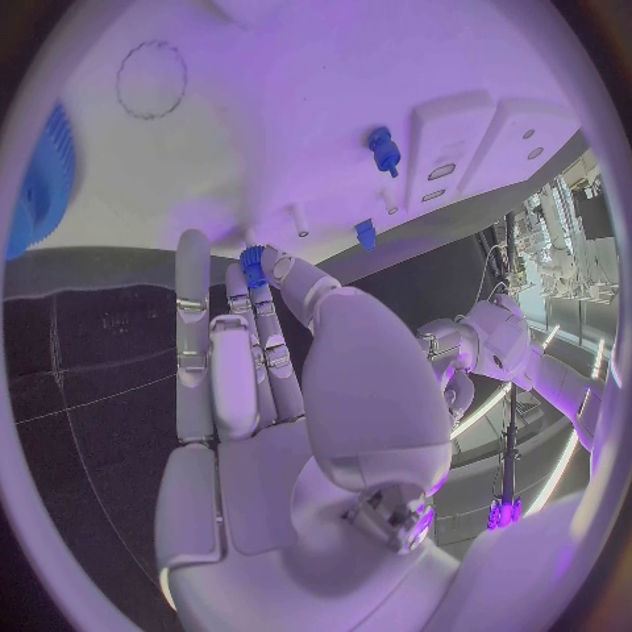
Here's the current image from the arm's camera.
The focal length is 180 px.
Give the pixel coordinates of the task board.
(263, 158)
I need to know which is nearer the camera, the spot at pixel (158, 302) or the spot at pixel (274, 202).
the spot at pixel (274, 202)
